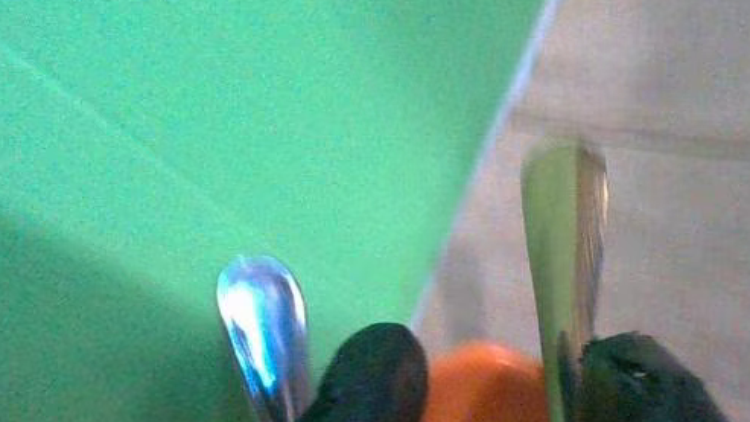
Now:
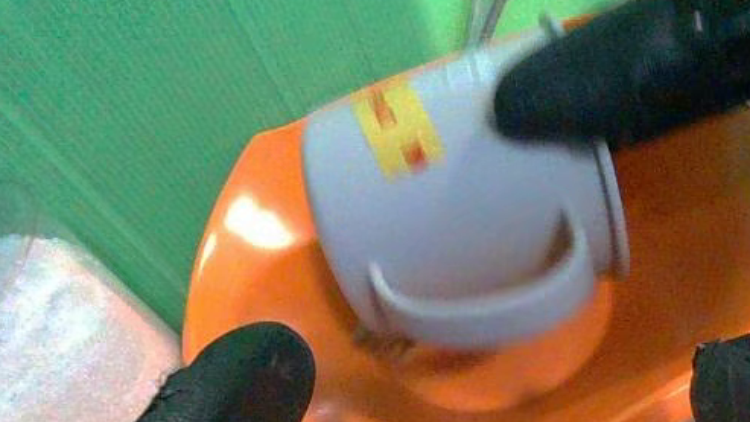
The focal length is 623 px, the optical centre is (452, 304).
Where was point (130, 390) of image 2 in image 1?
out of view
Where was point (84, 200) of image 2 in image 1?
out of view
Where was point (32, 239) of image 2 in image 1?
out of view
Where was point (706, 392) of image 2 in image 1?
on the gripper
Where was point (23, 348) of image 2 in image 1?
out of view
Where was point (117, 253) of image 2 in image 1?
out of view
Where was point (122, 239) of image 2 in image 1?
out of view
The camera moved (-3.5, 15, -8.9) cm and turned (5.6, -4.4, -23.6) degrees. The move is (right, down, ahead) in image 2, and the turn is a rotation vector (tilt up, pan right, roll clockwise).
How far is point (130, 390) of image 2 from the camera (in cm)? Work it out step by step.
In image 1: out of view, so can't triangulate
Depth by eye ≈ 19.2 cm
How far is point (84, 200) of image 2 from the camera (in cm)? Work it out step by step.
In image 1: out of view, so can't triangulate
Depth by eye ≈ 23.6 cm
